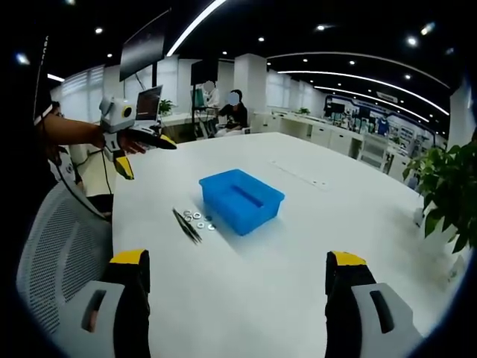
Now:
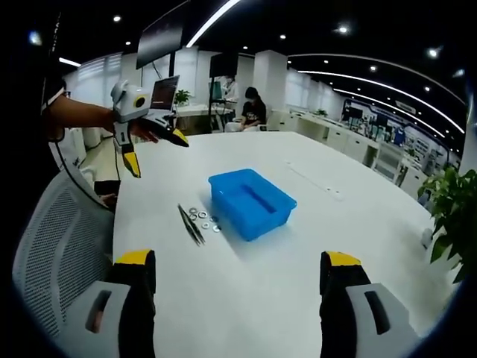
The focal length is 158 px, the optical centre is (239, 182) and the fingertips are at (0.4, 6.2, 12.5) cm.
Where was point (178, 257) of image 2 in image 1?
[176, 257]
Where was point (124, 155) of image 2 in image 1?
[116, 160]
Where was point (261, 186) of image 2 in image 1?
[249, 184]
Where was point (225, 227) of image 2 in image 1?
[219, 225]
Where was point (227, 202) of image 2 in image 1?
[219, 201]
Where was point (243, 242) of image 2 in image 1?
[236, 236]
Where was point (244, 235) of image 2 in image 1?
[237, 230]
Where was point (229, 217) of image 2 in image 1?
[221, 215]
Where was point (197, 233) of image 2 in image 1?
[194, 233]
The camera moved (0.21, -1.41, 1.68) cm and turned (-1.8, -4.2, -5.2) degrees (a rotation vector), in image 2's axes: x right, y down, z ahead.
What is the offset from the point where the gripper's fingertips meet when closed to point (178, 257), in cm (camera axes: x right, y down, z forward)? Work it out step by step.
Same point in image 1: (176, 257)
Lens distortion: too large to triangulate
Estimated depth ≈ 22.5 cm
Right of the camera ≈ -10.1 cm
Down from the camera ≈ 12.4 cm
Offset = (right, down, depth) − fingertips = (-10.1, 12.4, 22.5) − (0.4, 6.2, 12.5) = (-10.5, 6.2, 10.0) cm
Between the fingers? no
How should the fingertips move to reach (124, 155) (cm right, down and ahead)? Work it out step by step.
Same point in image 1: (116, 160)
Lens distortion: too large to triangulate
Estimated depth ≈ 21.9 cm
Right of the camera ≈ -20.3 cm
Down from the camera ≈ -4.7 cm
Offset = (right, down, depth) − fingertips = (-20.3, -4.7, 21.9) − (0.4, 6.2, 12.5) = (-20.7, -10.9, 9.4) cm
Between the fingers? no
